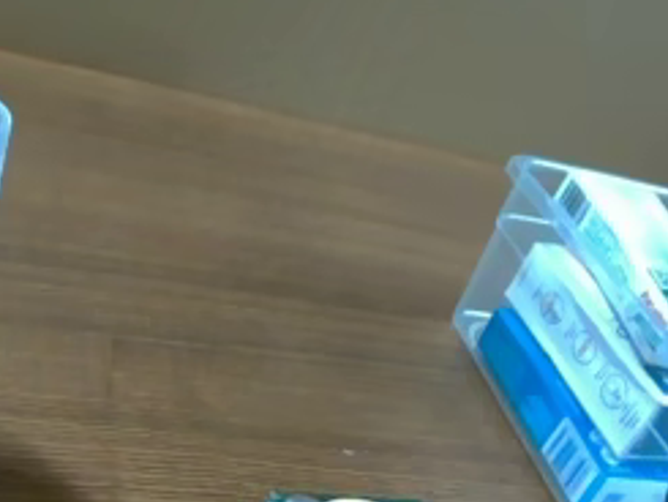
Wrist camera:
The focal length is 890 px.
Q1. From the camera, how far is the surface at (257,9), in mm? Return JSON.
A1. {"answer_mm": 598}

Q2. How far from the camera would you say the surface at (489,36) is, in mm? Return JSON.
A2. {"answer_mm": 658}

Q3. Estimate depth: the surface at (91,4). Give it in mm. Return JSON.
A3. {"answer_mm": 566}

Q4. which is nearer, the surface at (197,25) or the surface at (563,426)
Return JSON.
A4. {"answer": "surface at (563,426)"}

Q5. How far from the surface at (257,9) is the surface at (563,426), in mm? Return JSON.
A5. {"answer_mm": 343}

